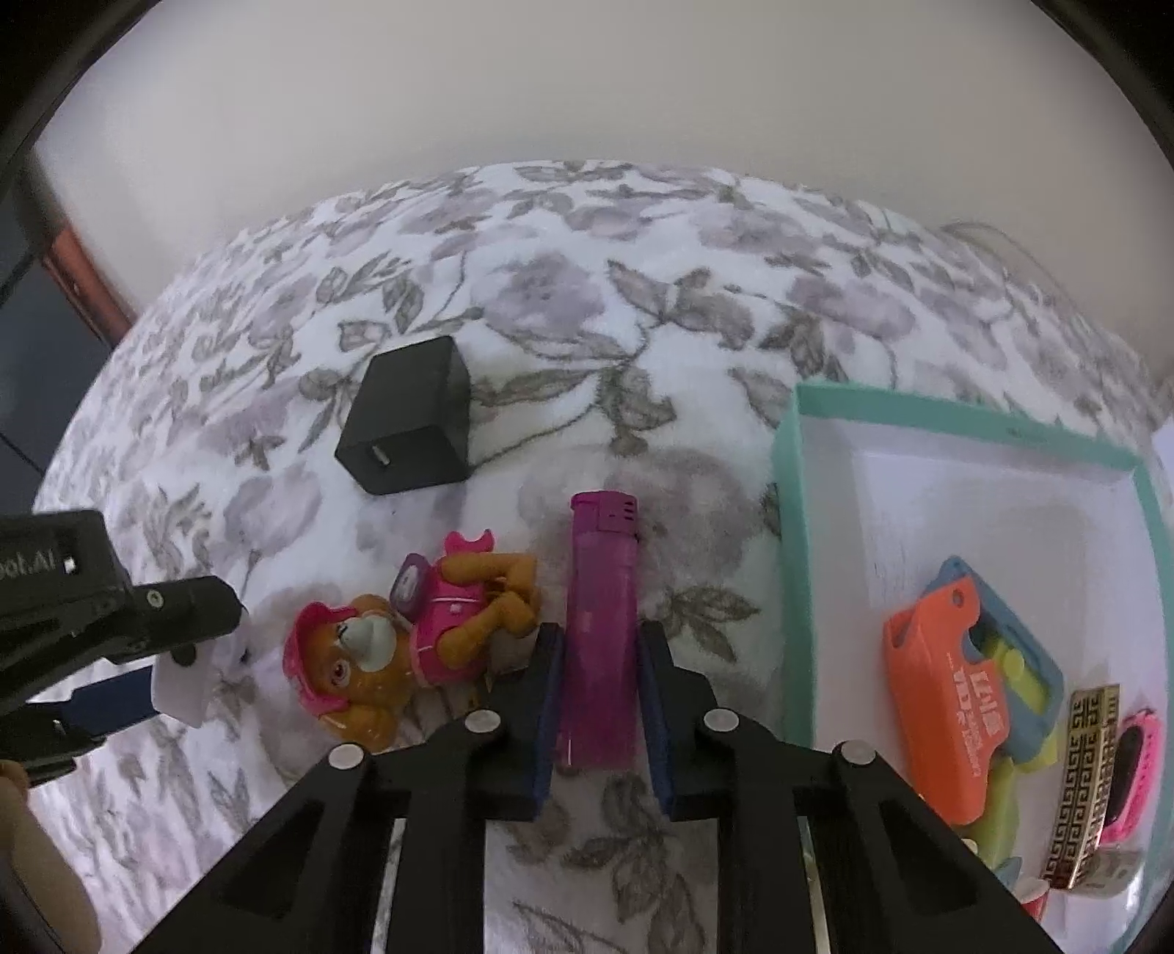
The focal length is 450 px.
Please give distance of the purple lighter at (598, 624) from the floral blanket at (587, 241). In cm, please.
Approximately 20.4 centimeters.
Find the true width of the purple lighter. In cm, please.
The purple lighter: about 2.0 centimeters.
